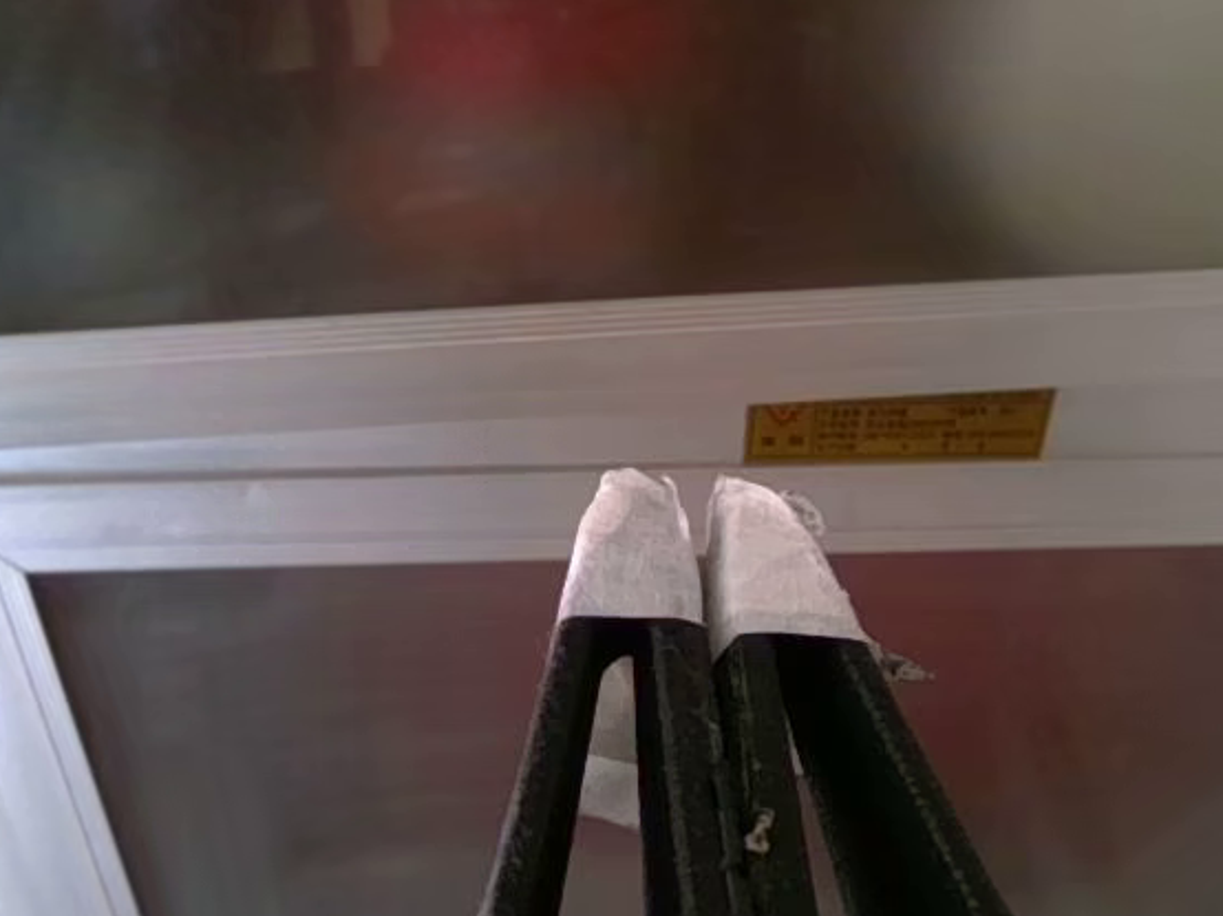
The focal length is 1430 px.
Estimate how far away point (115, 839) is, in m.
0.542
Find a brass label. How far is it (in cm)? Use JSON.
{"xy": [899, 427], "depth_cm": 42.2}
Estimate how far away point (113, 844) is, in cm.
54.4
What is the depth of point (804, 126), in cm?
36.9
